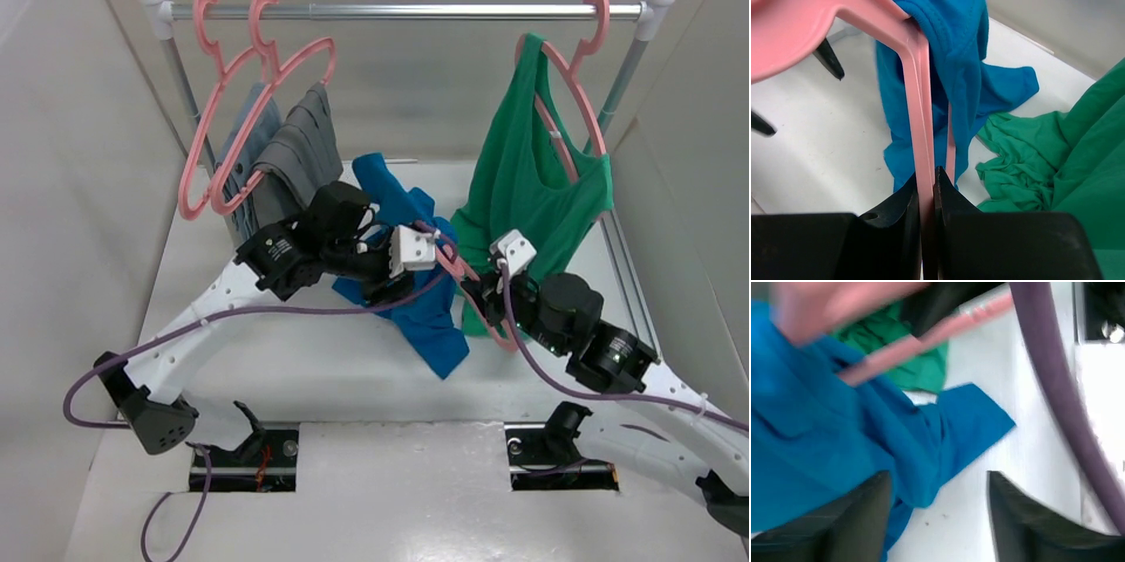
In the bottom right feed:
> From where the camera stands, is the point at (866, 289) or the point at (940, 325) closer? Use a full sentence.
In this photo, of the point at (866, 289) and the point at (940, 325), the one closer to the camera is the point at (866, 289).
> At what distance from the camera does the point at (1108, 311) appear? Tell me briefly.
The point at (1108, 311) is at a depth of 17.4 inches.
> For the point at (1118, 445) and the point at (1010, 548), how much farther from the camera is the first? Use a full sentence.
The point at (1118, 445) is more remote from the camera than the point at (1010, 548) by 12.3 inches.
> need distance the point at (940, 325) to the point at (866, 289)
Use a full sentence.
The distance separating the point at (940, 325) and the point at (866, 289) is roughly 2.4 inches.
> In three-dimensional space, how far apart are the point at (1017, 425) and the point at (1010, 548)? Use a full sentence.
The distance separating the point at (1017, 425) and the point at (1010, 548) is roughly 13.9 inches.
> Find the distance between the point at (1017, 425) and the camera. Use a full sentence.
Relative to the camera, the point at (1017, 425) sits at a depth of 17.1 inches.
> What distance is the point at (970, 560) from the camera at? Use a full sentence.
In this image, the depth of the point at (970, 560) is roughly 16.1 inches.
